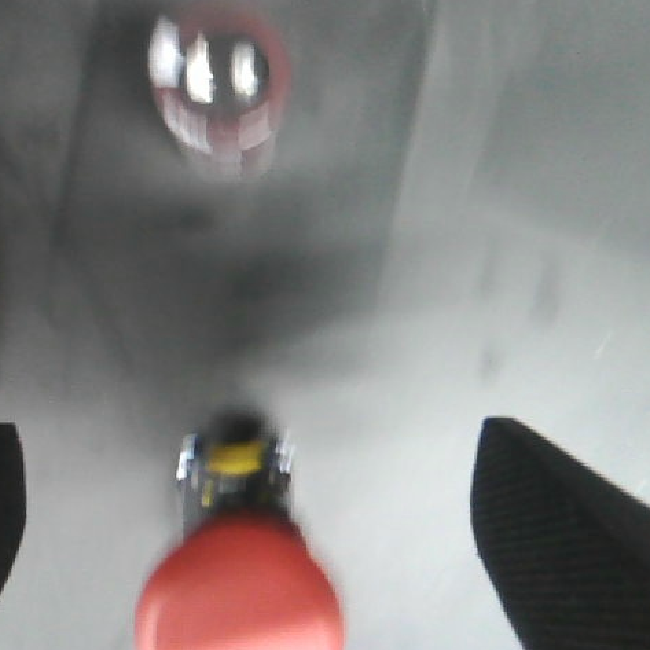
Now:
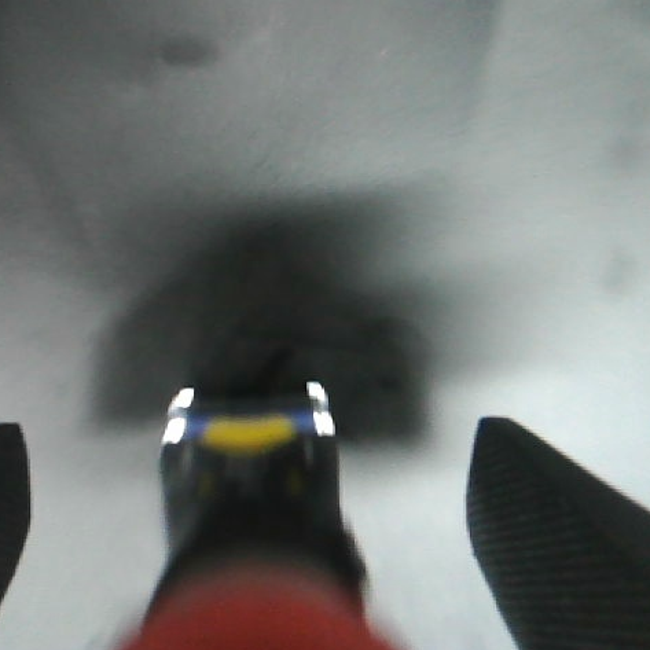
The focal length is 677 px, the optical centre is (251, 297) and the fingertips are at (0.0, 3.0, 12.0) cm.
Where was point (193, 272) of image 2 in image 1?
[196, 361]
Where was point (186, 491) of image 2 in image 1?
[194, 503]
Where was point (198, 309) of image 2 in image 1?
[200, 386]
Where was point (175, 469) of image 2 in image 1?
[186, 488]
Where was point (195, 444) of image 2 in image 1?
[200, 470]
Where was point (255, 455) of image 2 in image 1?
[239, 479]
